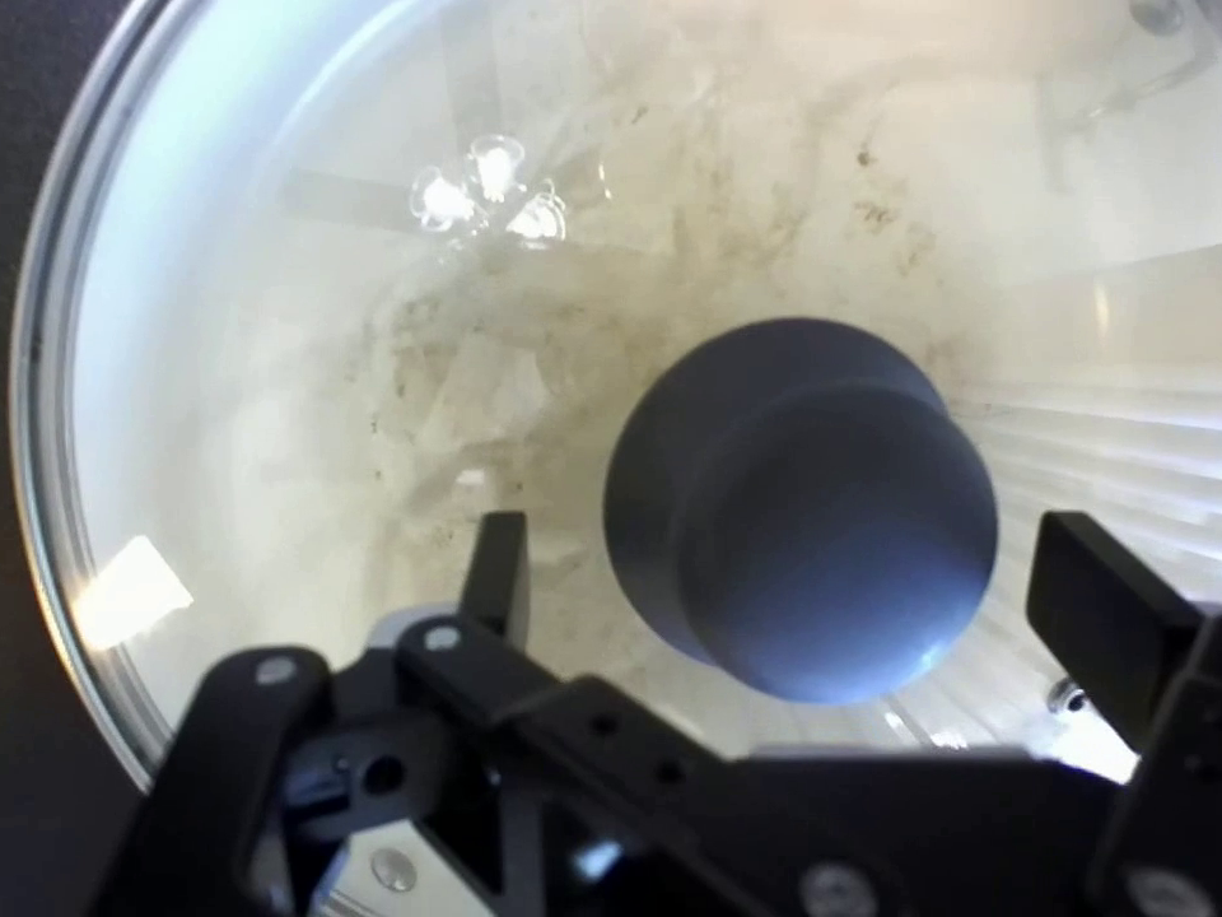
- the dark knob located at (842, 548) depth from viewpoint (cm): 14
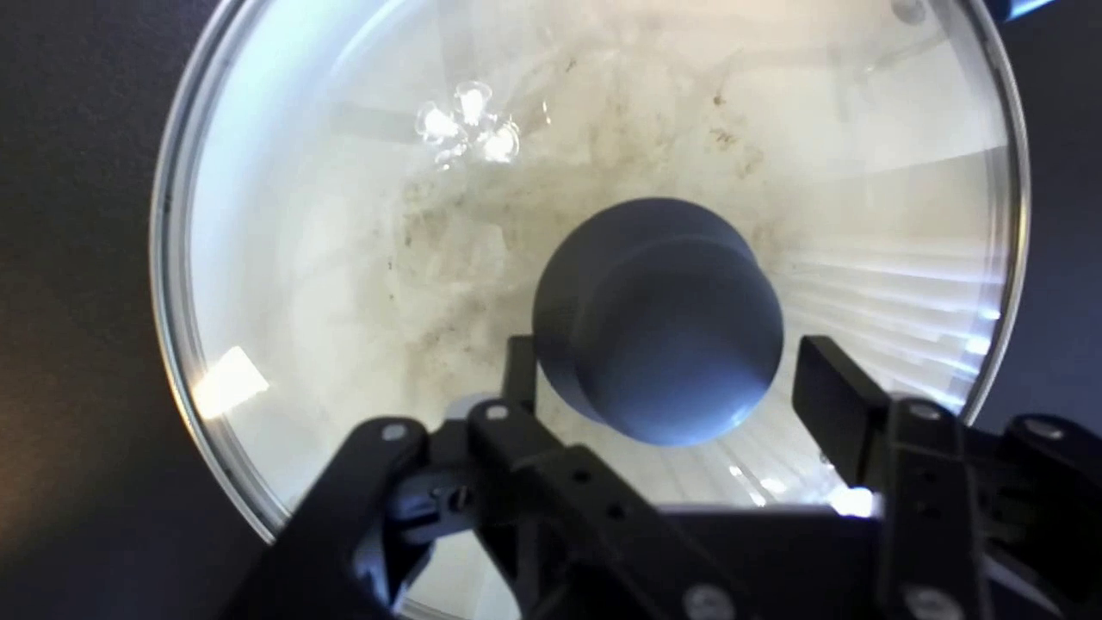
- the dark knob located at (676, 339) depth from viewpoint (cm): 15
